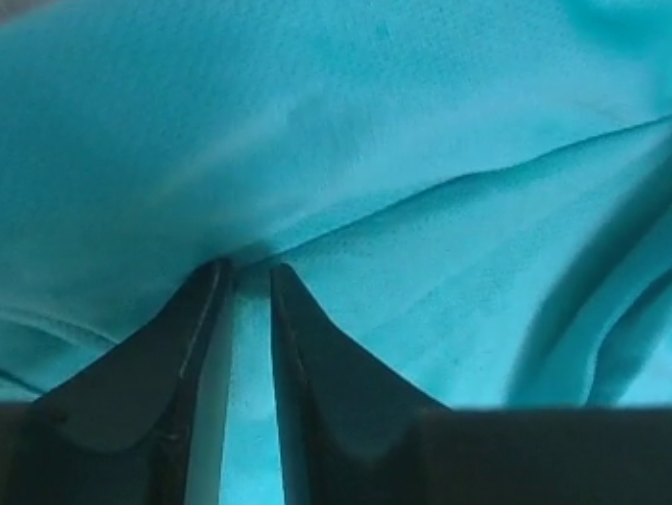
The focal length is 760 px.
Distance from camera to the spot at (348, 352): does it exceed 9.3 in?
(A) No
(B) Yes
A

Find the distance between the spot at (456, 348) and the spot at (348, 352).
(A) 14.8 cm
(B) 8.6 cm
B

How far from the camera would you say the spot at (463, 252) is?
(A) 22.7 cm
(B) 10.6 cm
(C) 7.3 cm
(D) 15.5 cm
D

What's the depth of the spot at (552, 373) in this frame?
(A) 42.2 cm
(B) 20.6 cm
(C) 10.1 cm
B

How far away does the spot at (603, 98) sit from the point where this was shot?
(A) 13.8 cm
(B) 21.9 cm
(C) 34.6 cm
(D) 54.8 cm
A

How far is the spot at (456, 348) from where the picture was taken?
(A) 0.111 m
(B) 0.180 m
B

